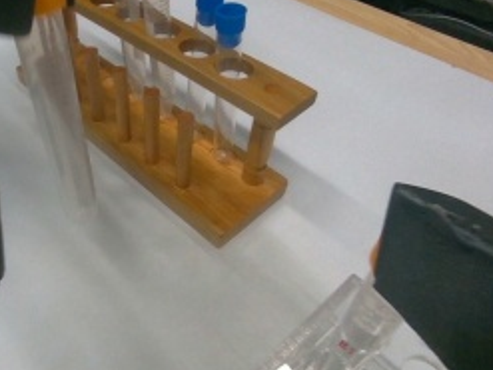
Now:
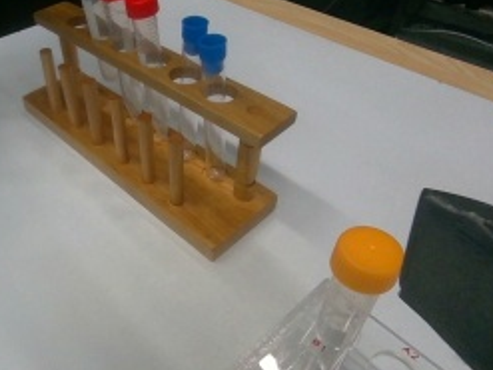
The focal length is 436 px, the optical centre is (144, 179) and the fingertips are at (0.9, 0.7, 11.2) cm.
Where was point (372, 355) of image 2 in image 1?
[402, 359]
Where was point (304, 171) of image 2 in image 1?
[313, 155]
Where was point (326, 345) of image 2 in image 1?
[354, 347]
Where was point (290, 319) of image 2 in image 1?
[315, 318]
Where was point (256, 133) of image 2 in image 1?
[274, 113]
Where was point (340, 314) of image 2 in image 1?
[369, 314]
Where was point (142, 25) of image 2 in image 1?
out of view
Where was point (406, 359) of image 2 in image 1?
[438, 364]
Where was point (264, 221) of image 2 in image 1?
[273, 206]
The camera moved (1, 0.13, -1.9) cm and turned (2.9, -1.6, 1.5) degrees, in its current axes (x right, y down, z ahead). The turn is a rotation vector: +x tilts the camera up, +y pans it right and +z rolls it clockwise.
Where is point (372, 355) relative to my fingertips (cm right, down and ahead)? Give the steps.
Match in image 1: (402, 359)
Lens distortion: small
Corrected for the turn = (402, 359) rotated by (-2.9, 1.6, -1.5) degrees = (430, 382)
Disparity in x = 430 - 372 = 58 px
Pixels from centre = 430 - 144 = 286 px
Depth = (focal length · move right - pixels from centre · move ahead) / disparity = (436 · 1 - 286 · (-1.9)) / 58 = (436 - (-543.4)) / 58 = 979.4 / 58 = 16.9 cm
Right of the camera = (x - centre x) · depth / focal length = (372 - 144) · 16.9 / 436 = 8.8 cm
Down from the camera = (y - centre y) · depth / focal length = (355 - 179) · 16.9 / 436 = 6.8 cm
Offset = (right, down, depth) - fingertips = (8.8, 6.8, 16.9) - (0.9, 0.7, 11.2) = (7.9, 6.1, 5.7) cm
If I closed now, would that point be between the fingertips? no
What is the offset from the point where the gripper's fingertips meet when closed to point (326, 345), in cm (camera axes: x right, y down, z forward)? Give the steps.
Match in image 1: (354, 347)
Lens distortion: small
Corrected for the turn = (354, 347) rotated by (-2.9, 1.6, -1.5) degrees = (379, 370)
Disparity in x = 379 - 326 = 53 px
Pixels from centre = 379 - 144 = 235 px
Depth = (focal length · move right - pixels from centre · move ahead) / disparity = (436 · 1 - 235 · (-1.9)) / 53 = (436 - (-446.5)) / 53 = 882.5 / 53 = 16.7 cm
Right of the camera = (x - centre x) · depth / focal length = (326 - 144) · 16.7 / 436 = 7.0 cm
Down from the camera = (y - centre y) · depth / focal length = (345 - 179) · 16.7 / 436 = 6.4 cm
Offset = (right, down, depth) - fingertips = (7.0, 6.4, 16.7) - (0.9, 0.7, 11.2) = (6.1, 5.7, 5.5) cm
If I closed now, would that point be between the fingertips? no
